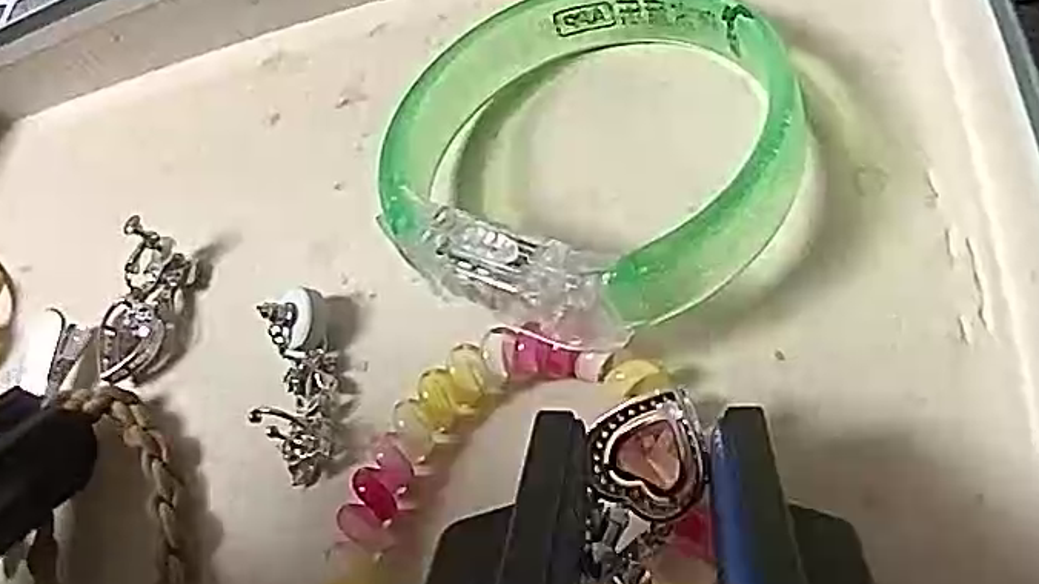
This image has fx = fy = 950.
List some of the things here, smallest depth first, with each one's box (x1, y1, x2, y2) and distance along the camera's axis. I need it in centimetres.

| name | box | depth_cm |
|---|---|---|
| silver charm pendant | [249, 287, 346, 489] | 15.8 |
| silver charm pendant | [94, 215, 203, 383] | 18.0 |

